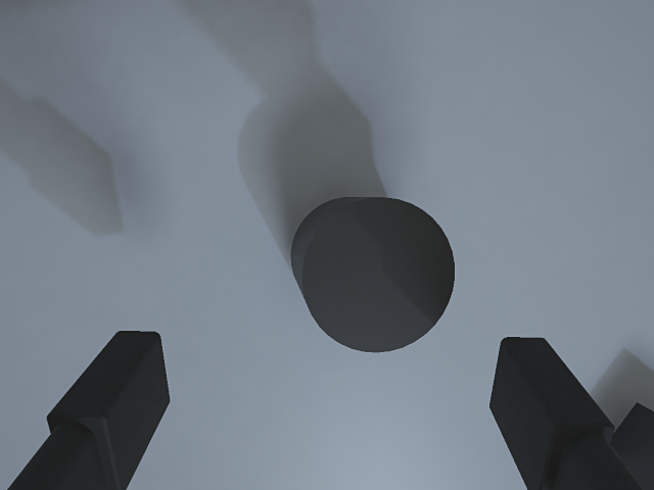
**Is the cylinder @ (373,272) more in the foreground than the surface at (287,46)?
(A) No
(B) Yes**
B

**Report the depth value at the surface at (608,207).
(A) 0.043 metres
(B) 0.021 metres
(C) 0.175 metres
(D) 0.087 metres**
C

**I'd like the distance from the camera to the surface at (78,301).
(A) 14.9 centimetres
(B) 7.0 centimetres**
A

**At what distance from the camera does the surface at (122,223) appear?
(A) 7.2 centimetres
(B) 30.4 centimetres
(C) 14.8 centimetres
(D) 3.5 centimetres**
C

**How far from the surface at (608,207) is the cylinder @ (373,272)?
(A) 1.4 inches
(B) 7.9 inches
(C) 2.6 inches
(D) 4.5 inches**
D

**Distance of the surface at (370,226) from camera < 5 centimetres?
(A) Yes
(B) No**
B

